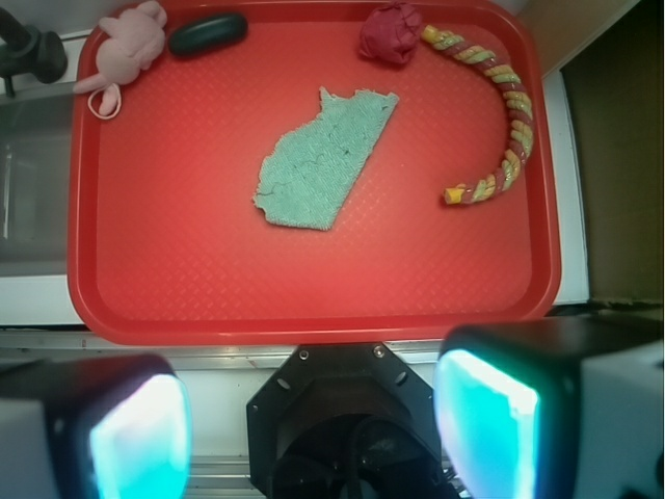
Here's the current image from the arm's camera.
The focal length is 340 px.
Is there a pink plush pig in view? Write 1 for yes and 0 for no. 1
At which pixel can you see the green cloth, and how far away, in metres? (321, 166), 0.29 metres
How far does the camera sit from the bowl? not found
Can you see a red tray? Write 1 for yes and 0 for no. 1
